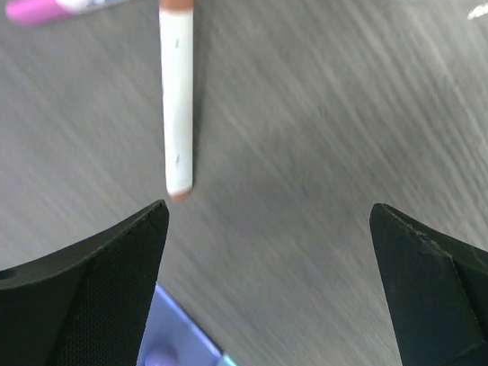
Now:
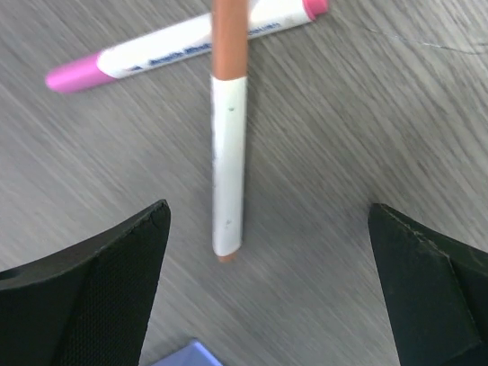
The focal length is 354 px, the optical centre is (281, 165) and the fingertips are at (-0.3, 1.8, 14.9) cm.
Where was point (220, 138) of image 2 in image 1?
[168, 72]
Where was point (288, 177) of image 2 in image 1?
[237, 119]
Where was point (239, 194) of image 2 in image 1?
[189, 130]
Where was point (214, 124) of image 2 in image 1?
[161, 59]
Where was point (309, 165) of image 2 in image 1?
[256, 110]
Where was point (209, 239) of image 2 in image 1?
[163, 178]
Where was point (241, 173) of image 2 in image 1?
[190, 110]
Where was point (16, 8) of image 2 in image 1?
out of view
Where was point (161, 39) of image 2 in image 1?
out of view
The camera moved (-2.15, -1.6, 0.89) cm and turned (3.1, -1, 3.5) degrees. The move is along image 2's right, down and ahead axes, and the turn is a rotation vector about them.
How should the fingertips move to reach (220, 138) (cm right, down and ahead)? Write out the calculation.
Match in image 1: (168, 72)
Lens distortion: small
With the camera's turn undone = (168, 72) rotated by (-3.1, 1, -3.5) degrees = (171, 99)
Parallax in x = 171 - 220 = -49 px
Pixels from centre = 171 - 281 = -110 px
Depth = (focal length * move right - pixels from centre * move ahead) / parallax = (354 * (-2.15) - (-110) * 0.89) / (-49) = (-761.1 - (-97.9)) / (-49) = -663.2 / (-49) = 13.5 cm
Right of the camera = (x - centre x) * depth / focal length = (220 - 281) * 13.5 / 354 = -2.3 cm
Down from the camera = (y - centre y) * depth / focal length = (138 - 165) * 13.5 / 354 = -1.0 cm
Offset = (right, down, depth) - fingertips = (-2.3, -1.0, 13.5) - (-0.3, 1.8, 14.9) = (-2.0, -2.8, -1.4) cm
Would the fingertips close on that exact spot? no
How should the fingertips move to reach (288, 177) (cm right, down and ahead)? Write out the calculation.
Match in image 1: (237, 119)
Lens distortion: small
With the camera's turn undone = (237, 119) rotated by (-3.1, 1, -3.5) degrees = (241, 141)
Parallax in x = 241 - 288 = -47 px
Pixels from centre = 241 - 281 = -40 px
Depth = (focal length * move right - pixels from centre * move ahead) / parallax = (354 * (-2.15) - (-40) * 0.89) / (-47) = (-761.1 - (-35.6)) / (-47) = -725.5 / (-47) = 15.4 cm
Right of the camera = (x - centre x) * depth / focal length = (288 - 281) * 15.4 / 354 = 0.3 cm
Down from the camera = (y - centre y) * depth / focal length = (177 - 165) * 15.4 / 354 = 0.5 cm
Offset = (right, down, depth) - fingertips = (0.3, 0.5, 15.4) - (-0.3, 1.8, 14.9) = (0.6, -1.3, 0.5) cm
Would the fingertips close on that exact spot? maybe
